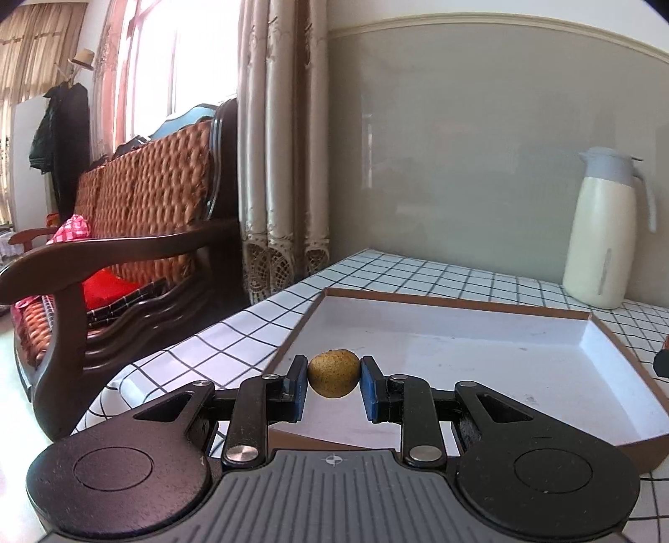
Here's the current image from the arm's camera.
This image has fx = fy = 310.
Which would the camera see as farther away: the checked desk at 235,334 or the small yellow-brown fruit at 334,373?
checked desk
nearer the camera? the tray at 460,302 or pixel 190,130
tray at 460,302
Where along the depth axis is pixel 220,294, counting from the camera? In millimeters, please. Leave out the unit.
746
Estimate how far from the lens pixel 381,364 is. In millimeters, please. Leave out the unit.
286
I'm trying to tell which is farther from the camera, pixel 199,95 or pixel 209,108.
pixel 199,95
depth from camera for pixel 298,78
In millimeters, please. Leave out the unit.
569
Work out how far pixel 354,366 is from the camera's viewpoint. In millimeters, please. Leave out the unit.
127
